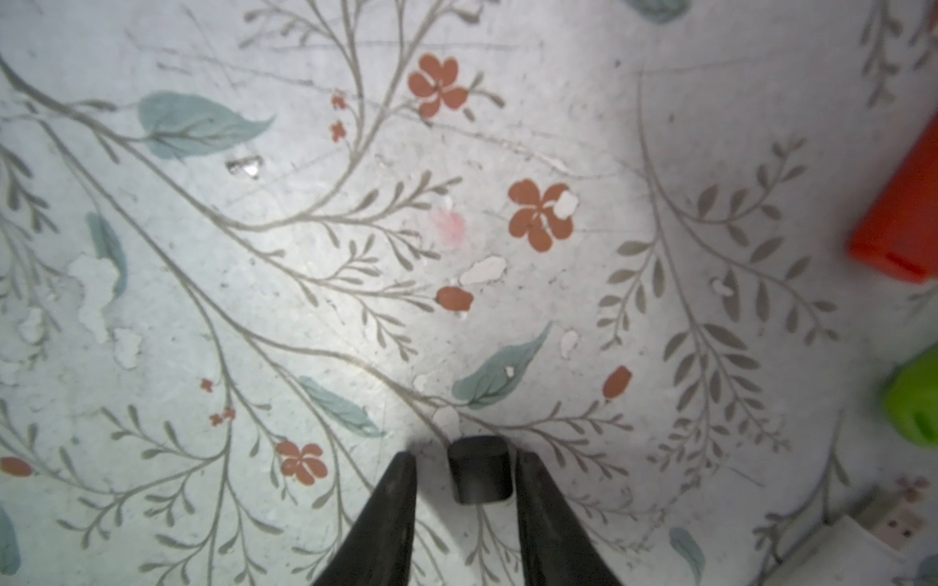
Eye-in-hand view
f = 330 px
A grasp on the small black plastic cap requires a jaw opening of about 17 mm.
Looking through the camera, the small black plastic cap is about 90 mm away.
